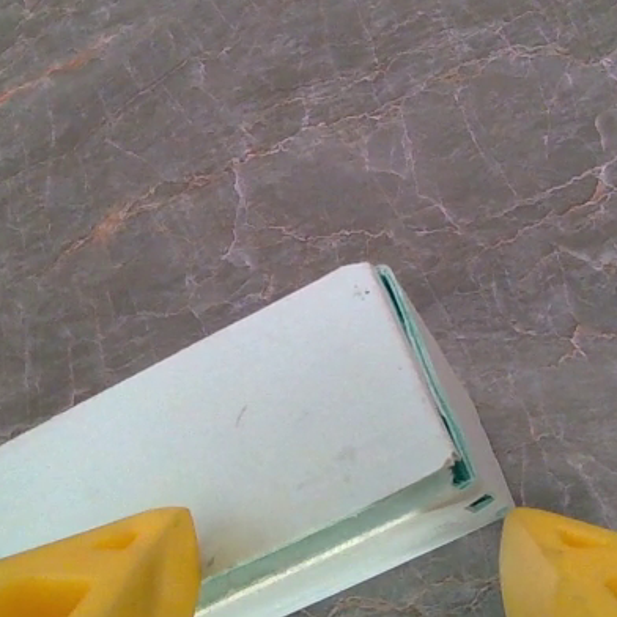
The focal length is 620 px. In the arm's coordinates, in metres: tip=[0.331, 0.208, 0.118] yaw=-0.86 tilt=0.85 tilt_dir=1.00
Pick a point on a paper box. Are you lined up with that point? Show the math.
Paper box: pixel (232, 438)
Spot straight below the gripper: (351, 537)
Offset right in the picture: about -0.020 m
Offset up in the picture: about 0.016 m
Picture right, in the arm's axes = (cos(yaw), sin(yaw)) = (cos(-0.86), sin(-0.86)) = (0.652, -0.758)
Picture up, in the arm's axes = (-sin(yaw), cos(yaw)) = (0.758, 0.652)
Move = offset right * picture right + offset up * picture up = -0.020 * (0.652, -0.758) + 0.016 * (0.758, 0.652) = (-0.001, 0.026) m
Target = tip + move = (0.331, 0.208) + (-0.001, 0.026) = (0.330, 0.234) m
Distance to move = sqrt((-0.001)^2 + 0.026^2) = 0.026 m
Lined up (within 0.02 m)? 0.026 >= 0.02, so no
